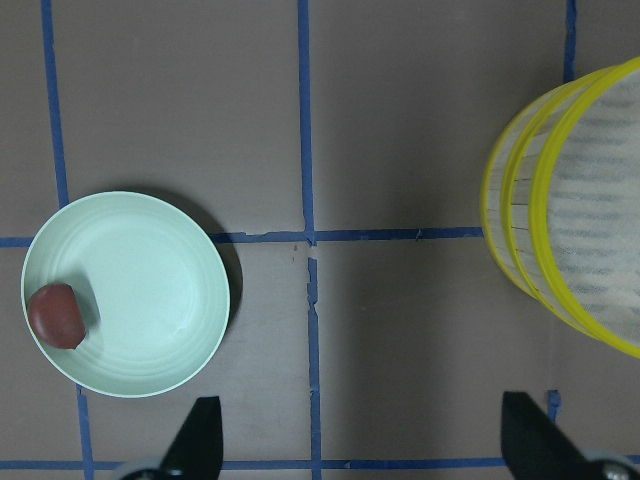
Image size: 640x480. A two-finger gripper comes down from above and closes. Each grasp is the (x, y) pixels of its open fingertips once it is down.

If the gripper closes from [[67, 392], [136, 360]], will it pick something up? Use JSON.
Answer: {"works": false, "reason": "slips"}

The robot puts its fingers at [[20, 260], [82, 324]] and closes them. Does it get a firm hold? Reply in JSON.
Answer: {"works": false, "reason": "finger_hits_object"}

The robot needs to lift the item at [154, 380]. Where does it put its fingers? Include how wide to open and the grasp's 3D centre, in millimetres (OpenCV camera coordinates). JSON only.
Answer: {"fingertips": [[24, 325], [97, 293]], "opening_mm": 82, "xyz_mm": [-258, 67, 455]}

